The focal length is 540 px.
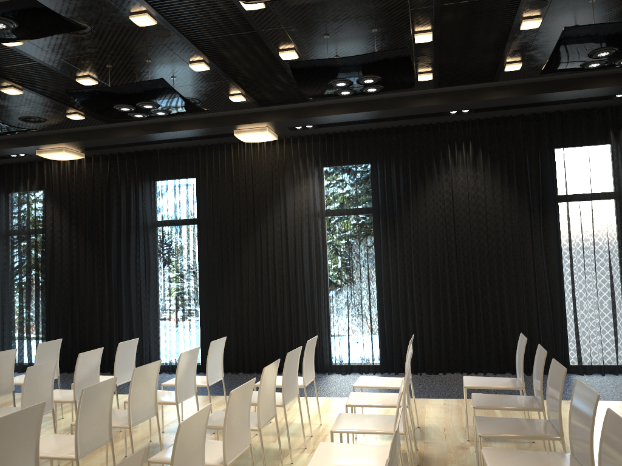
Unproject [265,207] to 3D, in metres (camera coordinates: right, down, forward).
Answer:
(-0.69, -0.38, 8.08)

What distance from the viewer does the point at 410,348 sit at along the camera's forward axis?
174 inches

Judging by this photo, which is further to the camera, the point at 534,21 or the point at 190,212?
the point at 190,212

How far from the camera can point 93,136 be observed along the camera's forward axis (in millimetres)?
7820

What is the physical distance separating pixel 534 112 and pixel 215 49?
14.7 feet

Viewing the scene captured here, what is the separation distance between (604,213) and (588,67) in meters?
2.70

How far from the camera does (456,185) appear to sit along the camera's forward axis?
7.37 meters

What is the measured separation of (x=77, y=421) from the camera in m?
3.28

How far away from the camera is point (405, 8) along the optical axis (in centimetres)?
450

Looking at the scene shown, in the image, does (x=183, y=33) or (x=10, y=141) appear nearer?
(x=183, y=33)

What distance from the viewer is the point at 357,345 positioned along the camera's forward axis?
7.58 metres

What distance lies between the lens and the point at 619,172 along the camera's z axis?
6999mm

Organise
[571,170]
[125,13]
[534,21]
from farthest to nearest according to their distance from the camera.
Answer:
[571,170], [534,21], [125,13]

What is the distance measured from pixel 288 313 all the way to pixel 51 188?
4.48 meters

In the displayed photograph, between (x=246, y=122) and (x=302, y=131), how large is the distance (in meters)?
0.91

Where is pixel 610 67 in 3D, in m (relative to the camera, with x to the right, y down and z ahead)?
(2.76, -1.54, 4.98)

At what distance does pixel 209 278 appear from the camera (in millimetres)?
8089

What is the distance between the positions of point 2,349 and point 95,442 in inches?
260

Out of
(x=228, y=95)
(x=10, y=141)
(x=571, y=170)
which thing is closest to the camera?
(x=228, y=95)

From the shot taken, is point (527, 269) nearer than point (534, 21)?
No

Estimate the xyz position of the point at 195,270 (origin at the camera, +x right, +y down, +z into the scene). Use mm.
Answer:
(-1736, 563, 8125)

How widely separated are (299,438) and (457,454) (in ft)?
4.58

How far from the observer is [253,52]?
532 centimetres
